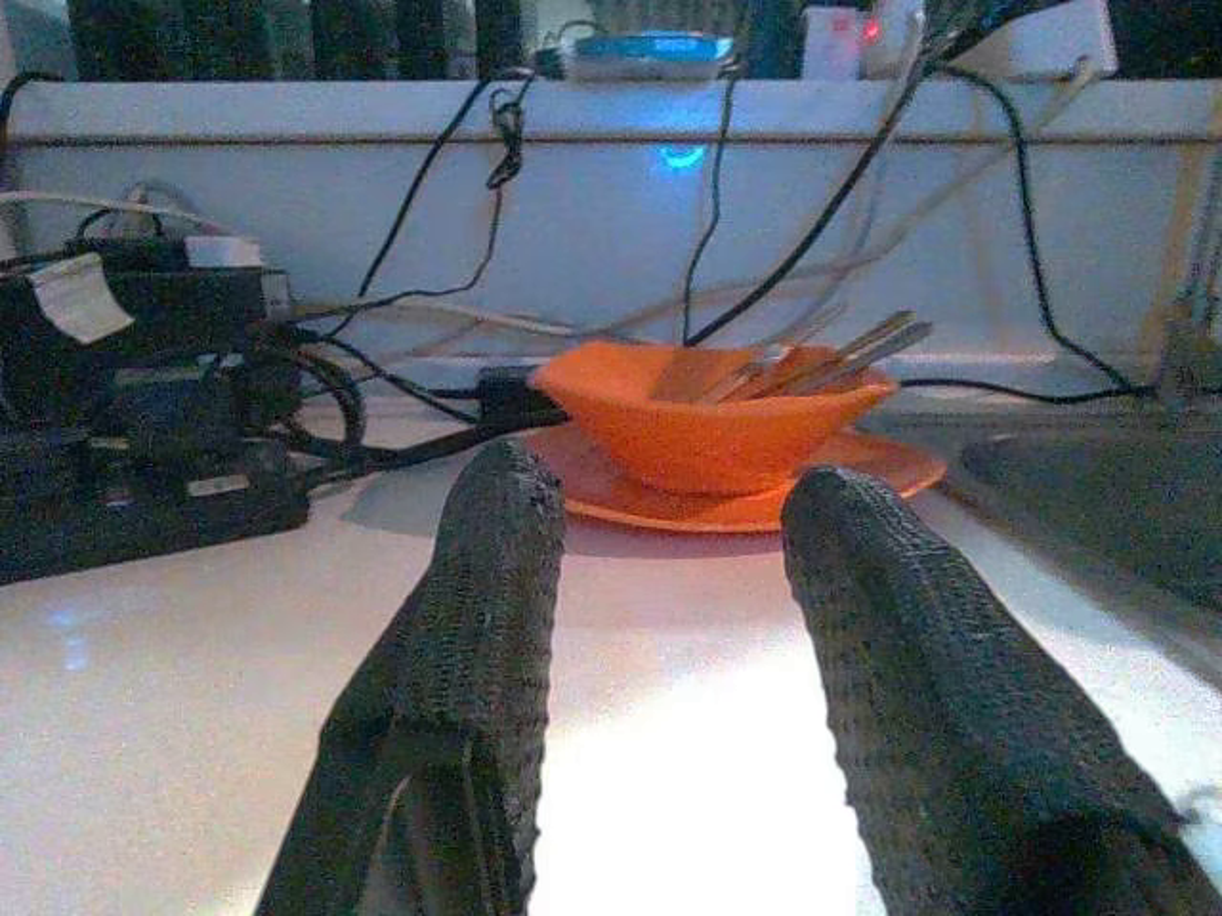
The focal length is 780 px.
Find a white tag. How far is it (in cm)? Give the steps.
Location: (79, 294)
Edges: (46, 318), (108, 284)
Apparent span = sqrt((108 - 46)**2 + (318 - 284)**2) = 71 px
True span ~ 4.0 cm
Depth = focal length * true span / apparent span = 780 * 4.0 / 71 = 43.9 cm
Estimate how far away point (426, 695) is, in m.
0.06
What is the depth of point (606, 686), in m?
0.24
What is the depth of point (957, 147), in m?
0.57
